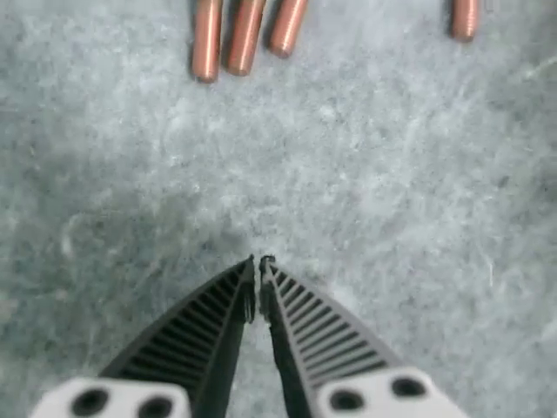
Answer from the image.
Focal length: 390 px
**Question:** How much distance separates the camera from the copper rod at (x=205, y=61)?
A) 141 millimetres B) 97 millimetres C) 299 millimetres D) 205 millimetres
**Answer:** A

